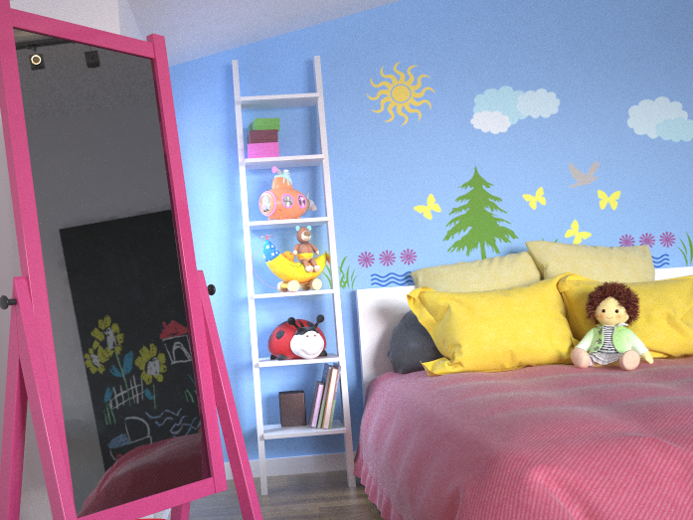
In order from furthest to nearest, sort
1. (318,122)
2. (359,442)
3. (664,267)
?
(664,267) > (318,122) > (359,442)

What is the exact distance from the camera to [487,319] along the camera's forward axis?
3366mm

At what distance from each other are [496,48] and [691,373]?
1.86 m

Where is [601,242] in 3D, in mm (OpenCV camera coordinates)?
(1172, -81, 4125)

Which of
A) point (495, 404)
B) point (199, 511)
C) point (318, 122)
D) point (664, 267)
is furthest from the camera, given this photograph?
point (664, 267)

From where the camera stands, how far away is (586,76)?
415cm

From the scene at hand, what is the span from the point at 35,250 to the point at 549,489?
3.91 ft

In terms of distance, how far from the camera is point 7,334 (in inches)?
99.0

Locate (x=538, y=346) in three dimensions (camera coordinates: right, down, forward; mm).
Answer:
(719, 326, 3334)

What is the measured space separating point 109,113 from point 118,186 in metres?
0.17

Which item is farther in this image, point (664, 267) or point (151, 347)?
point (664, 267)

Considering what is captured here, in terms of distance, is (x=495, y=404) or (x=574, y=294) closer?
(x=495, y=404)

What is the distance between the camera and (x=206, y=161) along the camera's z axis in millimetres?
3934

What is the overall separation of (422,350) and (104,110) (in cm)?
191

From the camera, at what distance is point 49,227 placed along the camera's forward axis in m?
1.84

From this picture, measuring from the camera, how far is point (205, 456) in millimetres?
2092

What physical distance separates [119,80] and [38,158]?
1.10 ft

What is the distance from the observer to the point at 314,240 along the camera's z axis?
157 inches

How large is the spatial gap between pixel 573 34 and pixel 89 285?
2972 millimetres

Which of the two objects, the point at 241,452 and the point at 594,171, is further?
the point at 594,171

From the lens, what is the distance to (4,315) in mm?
2496

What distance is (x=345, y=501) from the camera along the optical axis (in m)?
3.36

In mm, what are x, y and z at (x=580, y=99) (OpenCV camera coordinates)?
(1074, -736, 4140)
